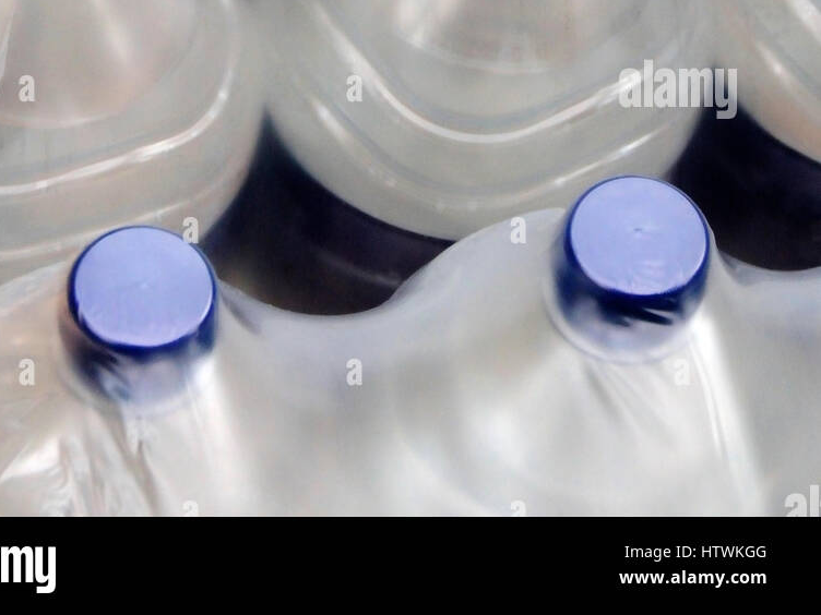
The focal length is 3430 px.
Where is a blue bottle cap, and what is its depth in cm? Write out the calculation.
Position in the image: (630, 262)
Edges: (595, 342), (665, 183)
Apparent size = √((665 - 595)² + (342 - 183)²) = 174 px
Real size ≈ 3.3 cm
Depth = focal length × real size / apparent size = 3430 × 3.3 / 174 = 65.1 cm
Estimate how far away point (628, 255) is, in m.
0.65
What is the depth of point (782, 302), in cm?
69.4
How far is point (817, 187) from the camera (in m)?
0.76
